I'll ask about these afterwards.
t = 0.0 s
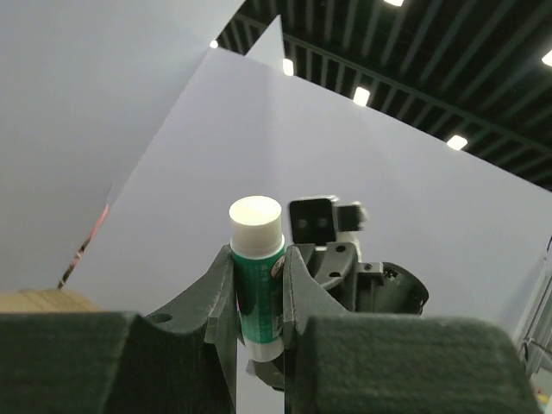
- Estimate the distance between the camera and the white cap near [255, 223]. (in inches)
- about 4.4 inches
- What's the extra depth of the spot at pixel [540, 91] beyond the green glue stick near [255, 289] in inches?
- about 77.2 inches
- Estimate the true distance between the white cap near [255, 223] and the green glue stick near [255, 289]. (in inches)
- about 1.1 inches
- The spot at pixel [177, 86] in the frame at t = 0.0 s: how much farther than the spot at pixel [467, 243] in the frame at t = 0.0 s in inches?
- about 6.0 inches
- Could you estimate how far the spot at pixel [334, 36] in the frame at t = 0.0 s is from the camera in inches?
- about 100.1 inches
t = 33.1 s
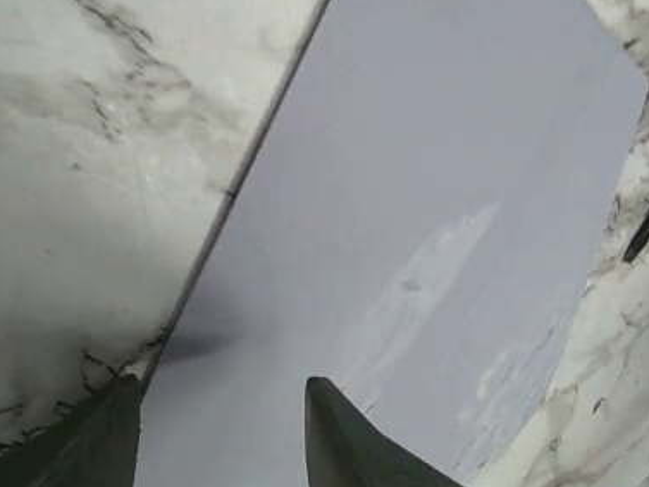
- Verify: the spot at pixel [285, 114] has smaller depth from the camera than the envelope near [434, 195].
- yes
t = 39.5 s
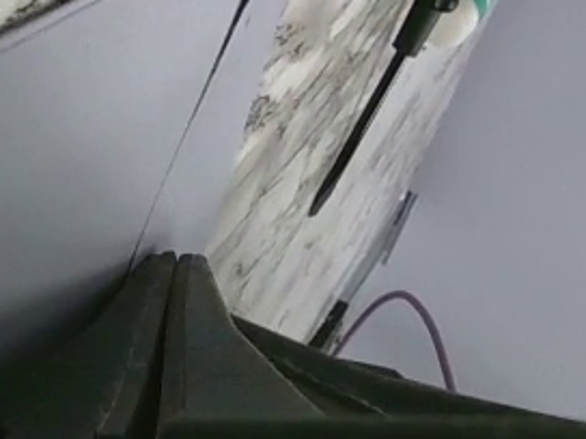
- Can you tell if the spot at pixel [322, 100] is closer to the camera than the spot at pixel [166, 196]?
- no
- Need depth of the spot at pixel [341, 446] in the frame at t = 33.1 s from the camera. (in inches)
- about 4.0 inches
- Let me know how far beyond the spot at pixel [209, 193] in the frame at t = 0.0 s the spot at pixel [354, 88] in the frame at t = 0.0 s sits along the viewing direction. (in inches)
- about 82.2 inches
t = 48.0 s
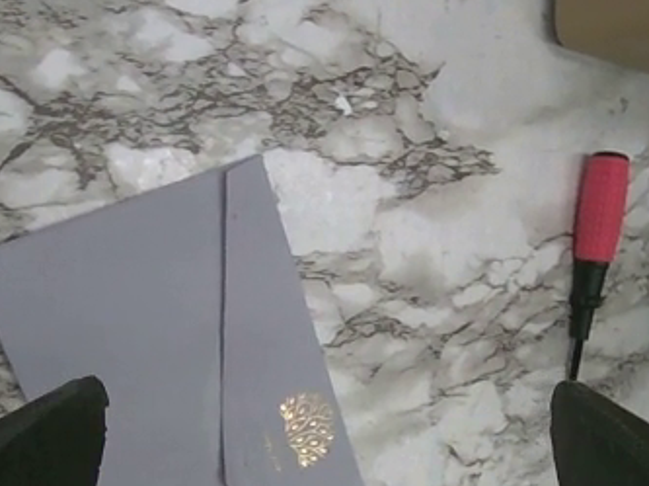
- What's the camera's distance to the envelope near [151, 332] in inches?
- about 10.9 inches
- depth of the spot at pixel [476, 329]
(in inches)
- about 14.3 inches
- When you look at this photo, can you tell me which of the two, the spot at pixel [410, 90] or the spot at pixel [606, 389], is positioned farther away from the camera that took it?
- the spot at pixel [606, 389]
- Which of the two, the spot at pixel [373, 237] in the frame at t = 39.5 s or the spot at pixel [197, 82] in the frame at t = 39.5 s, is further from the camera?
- the spot at pixel [373, 237] in the frame at t = 39.5 s
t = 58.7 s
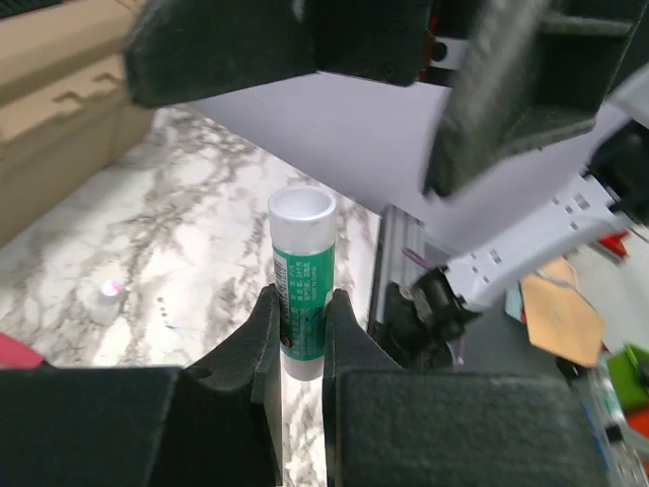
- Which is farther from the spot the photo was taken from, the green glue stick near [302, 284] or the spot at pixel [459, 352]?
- the spot at pixel [459, 352]
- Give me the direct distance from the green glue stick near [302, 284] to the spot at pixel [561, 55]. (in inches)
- about 3.7 inches
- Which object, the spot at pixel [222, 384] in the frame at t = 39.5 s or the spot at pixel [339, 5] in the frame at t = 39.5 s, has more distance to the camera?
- the spot at pixel [339, 5] in the frame at t = 39.5 s
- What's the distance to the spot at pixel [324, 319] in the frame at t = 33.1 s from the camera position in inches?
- about 7.1 inches
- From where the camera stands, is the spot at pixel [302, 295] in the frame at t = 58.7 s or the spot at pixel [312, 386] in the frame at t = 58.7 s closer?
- the spot at pixel [302, 295] in the frame at t = 58.7 s
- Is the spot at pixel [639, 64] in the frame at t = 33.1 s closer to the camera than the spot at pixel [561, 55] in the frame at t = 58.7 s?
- no
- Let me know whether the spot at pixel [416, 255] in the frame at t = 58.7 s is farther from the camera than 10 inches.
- yes
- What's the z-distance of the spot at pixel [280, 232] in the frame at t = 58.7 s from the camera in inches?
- about 4.4 inches
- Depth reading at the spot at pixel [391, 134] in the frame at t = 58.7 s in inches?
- about 28.0 inches
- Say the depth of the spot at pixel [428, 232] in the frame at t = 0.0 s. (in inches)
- about 31.3 inches
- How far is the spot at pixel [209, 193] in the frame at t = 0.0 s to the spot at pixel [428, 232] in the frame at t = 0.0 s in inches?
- about 21.6 inches
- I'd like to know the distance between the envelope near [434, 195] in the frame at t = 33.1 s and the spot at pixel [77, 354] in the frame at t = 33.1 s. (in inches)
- about 4.1 inches
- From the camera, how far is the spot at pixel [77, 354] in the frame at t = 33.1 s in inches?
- about 5.2 inches
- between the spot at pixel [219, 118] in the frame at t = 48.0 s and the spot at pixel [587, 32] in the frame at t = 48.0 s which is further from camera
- the spot at pixel [587, 32] in the frame at t = 48.0 s
